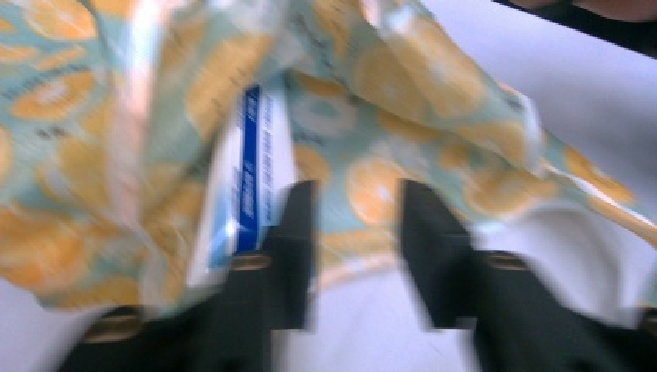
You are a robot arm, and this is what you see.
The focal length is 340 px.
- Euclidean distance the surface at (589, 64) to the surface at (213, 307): 14 in
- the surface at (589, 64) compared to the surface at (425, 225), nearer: the surface at (425, 225)
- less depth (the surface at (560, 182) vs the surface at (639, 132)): the surface at (560, 182)
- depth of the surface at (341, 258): 7 in
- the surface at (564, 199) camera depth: 8 in
